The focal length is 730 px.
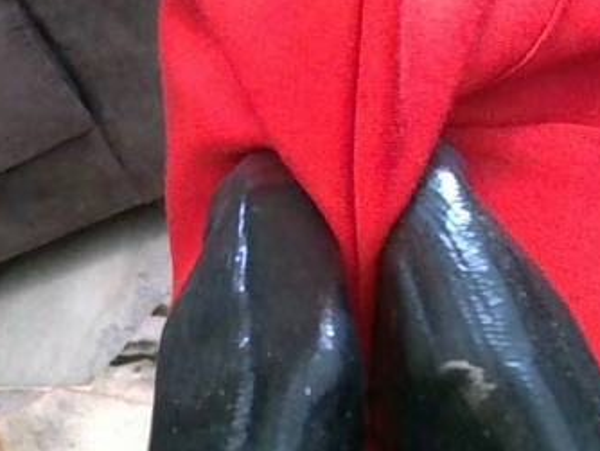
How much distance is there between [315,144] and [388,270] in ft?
0.049

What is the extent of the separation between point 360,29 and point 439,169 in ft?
0.051

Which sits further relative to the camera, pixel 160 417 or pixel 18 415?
pixel 18 415

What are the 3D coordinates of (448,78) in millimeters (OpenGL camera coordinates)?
(14, 14, -72)

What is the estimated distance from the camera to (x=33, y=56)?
70.8cm

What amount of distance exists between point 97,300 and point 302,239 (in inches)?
34.92

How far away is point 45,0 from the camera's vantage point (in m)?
0.686

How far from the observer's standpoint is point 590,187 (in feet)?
0.330

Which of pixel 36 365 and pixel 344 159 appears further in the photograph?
pixel 36 365

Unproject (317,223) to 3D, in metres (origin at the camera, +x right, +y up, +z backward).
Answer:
(0.001, 0.000, -0.065)

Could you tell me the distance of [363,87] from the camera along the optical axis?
0.068 meters

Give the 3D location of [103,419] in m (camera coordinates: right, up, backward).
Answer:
(-0.212, -0.208, -0.783)

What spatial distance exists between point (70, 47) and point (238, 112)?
27.48 inches

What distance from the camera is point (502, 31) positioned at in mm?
82

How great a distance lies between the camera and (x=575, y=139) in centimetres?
10.2

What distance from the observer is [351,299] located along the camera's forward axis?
2.54 inches

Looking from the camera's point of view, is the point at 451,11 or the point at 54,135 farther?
the point at 54,135

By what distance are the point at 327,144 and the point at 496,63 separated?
2.6 centimetres

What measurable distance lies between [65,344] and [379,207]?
0.870 metres

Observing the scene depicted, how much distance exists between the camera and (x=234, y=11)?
0.262 ft

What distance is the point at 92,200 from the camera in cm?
85.8
